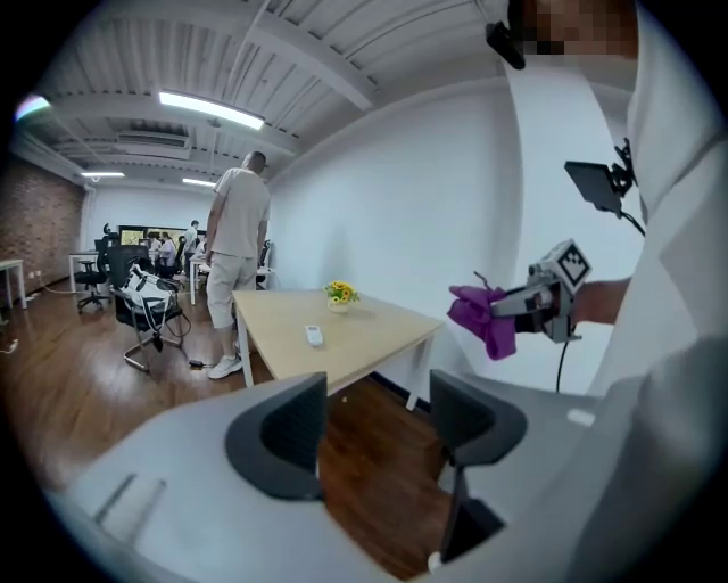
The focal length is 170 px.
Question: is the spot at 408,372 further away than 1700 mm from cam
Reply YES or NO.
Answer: NO.

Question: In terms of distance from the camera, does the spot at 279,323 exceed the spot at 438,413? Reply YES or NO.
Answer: YES.

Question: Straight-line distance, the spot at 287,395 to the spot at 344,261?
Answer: Around 1614 mm.

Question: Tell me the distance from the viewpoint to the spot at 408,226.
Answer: Around 1171 mm.

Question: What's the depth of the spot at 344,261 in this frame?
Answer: Around 1631 mm.

